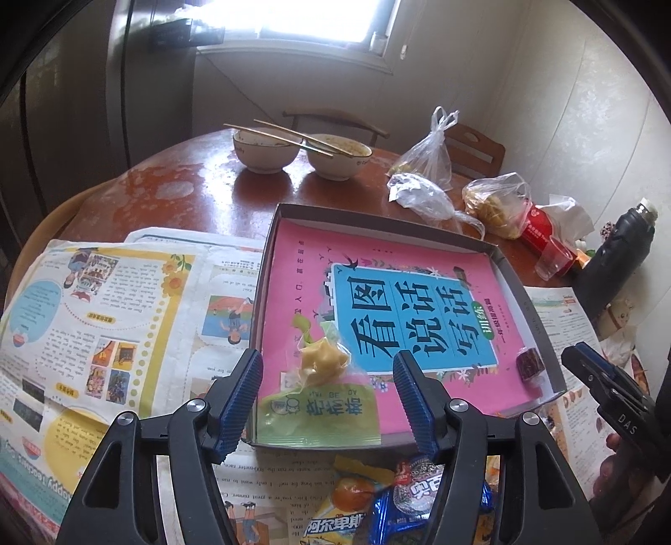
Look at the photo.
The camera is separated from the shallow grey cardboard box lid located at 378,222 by 28.6 cm.
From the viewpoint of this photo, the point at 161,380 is 15.2 cm away.
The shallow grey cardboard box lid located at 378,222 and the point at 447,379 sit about 18.3 cm from each other.
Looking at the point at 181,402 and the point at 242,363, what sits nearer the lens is the point at 242,363.
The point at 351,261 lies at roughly 26.4 cm from the camera.
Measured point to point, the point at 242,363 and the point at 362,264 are 18.6 cm apart.
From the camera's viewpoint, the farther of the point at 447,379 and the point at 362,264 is the point at 362,264.
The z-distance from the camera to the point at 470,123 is 105.5 cm.
